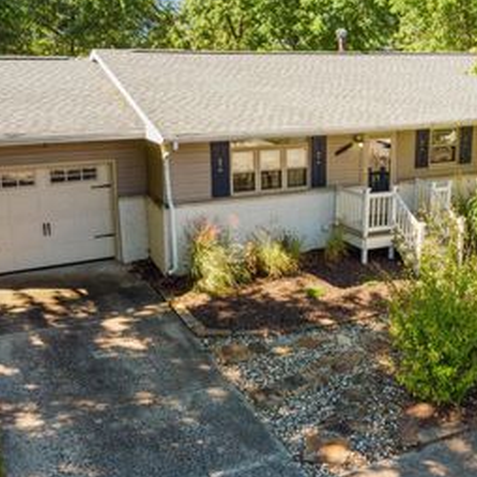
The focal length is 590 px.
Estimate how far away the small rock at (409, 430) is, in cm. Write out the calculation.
Opposite edges: (409, 417), (409, 446)
Actual size ≈ 31.3 cm
Size in pixels = 446 - 417 = 29 px
Distance from the camera = focal length * actual size / size in pixels = 590 * 31.3 / 29 = 636.8 cm
